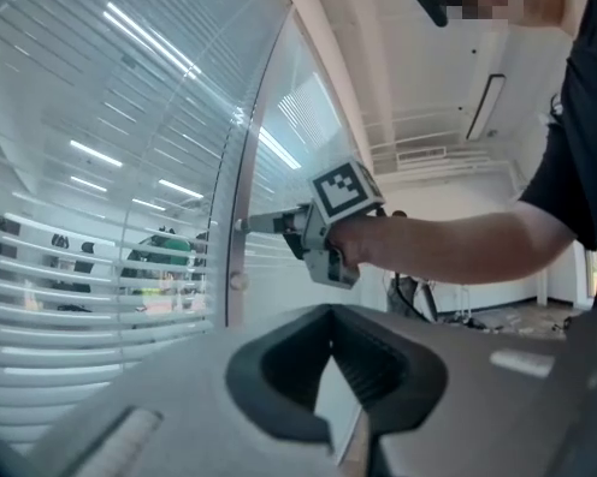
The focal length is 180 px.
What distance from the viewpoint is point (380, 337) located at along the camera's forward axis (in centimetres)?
6.9

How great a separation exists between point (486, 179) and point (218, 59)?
409.1cm

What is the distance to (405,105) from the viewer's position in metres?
1.910

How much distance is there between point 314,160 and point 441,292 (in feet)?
10.076

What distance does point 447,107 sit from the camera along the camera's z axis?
1.704m

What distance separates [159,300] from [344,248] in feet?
0.849

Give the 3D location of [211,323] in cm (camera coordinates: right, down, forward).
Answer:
(-14.2, 14.0, 27.6)

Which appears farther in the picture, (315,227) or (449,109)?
(449,109)

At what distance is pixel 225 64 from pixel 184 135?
21.5 centimetres

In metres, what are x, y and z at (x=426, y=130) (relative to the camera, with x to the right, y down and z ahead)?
(2.098, -1.763, 2.231)

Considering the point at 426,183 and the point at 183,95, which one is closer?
the point at 183,95

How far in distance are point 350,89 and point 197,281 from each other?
8.215 ft

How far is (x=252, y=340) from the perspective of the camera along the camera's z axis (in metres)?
0.072

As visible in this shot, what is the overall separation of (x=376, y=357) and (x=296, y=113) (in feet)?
2.271

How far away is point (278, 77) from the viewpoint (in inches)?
17.51

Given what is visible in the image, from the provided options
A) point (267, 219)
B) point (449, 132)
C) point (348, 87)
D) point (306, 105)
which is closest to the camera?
point (267, 219)

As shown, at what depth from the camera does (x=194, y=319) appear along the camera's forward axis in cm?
25.4

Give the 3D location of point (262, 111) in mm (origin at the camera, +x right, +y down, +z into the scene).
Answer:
(-94, -307, 378)

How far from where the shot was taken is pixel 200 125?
0.260m

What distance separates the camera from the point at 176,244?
241mm

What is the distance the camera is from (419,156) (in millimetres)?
2451

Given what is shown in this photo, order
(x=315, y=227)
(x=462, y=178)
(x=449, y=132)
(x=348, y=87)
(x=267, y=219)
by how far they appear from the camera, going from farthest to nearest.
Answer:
(x=462, y=178) > (x=449, y=132) > (x=348, y=87) > (x=267, y=219) > (x=315, y=227)

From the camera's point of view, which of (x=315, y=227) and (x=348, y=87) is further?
(x=348, y=87)
